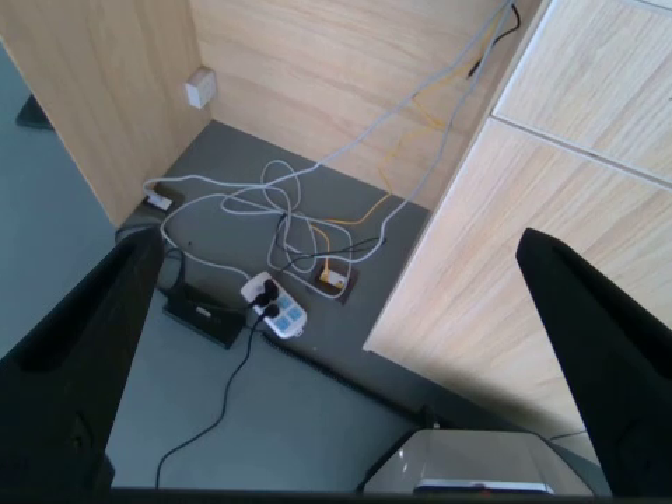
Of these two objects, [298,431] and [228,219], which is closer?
[298,431]

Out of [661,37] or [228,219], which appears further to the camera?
[228,219]

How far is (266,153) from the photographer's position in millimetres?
1271

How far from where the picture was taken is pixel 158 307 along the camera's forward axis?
1.067m

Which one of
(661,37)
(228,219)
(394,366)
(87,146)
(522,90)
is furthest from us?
(228,219)

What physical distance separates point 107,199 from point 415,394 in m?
0.819

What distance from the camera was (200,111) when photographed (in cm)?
124.4

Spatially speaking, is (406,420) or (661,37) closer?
(661,37)

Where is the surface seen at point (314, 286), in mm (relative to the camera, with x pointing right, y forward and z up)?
(-51, 1111, -81)

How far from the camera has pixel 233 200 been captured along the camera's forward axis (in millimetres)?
1194

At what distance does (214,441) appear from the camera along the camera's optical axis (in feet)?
3.091

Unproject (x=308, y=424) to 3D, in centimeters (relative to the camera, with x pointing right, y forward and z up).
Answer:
(-5.7, 98.0, -36.2)

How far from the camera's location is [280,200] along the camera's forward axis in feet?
3.962

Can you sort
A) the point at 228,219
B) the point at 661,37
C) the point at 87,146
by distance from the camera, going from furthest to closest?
the point at 228,219
the point at 87,146
the point at 661,37

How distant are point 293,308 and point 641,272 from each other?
701 mm

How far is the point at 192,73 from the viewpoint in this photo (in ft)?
3.768

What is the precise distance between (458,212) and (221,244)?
71.7cm

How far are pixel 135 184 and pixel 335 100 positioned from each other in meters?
0.520

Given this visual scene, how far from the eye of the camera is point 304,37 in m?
0.985

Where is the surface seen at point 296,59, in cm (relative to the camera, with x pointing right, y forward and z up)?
(-8.8, 103.7, 42.2)

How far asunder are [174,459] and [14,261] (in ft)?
1.999

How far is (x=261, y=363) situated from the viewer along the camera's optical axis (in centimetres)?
102.6

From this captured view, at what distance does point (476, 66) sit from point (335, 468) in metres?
0.819
